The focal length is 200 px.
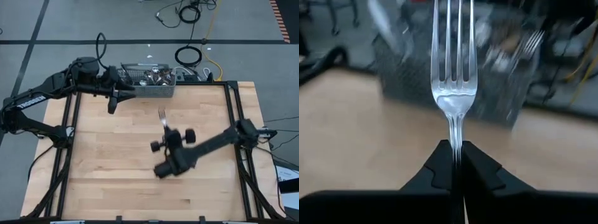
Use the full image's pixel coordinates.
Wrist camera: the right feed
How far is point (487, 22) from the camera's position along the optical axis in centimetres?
38.5

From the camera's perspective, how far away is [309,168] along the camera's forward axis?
1.046 ft

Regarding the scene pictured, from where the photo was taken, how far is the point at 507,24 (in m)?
0.38

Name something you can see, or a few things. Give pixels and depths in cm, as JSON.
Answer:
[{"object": "fork", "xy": [454, 102], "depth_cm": 11.1}]

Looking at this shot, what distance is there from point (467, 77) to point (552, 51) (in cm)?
281.5

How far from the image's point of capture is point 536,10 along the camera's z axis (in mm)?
2355

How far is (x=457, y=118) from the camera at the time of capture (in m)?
0.11

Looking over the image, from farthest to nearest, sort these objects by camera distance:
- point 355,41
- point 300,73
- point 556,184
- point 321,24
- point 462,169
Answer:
1. point 321,24
2. point 355,41
3. point 300,73
4. point 556,184
5. point 462,169

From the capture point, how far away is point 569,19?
7.875 ft

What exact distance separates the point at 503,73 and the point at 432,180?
12.30 inches

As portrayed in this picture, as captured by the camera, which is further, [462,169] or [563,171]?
[563,171]

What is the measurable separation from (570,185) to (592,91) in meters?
2.27

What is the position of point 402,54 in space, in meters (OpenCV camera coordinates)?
(-0.089, -0.110, 0.381)

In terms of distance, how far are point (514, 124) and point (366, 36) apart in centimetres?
333.0

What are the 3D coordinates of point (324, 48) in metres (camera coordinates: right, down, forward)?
(-1.729, -0.896, 2.711)

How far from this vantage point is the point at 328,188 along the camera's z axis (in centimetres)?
29.5

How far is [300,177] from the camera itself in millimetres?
306

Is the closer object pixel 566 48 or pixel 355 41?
pixel 566 48
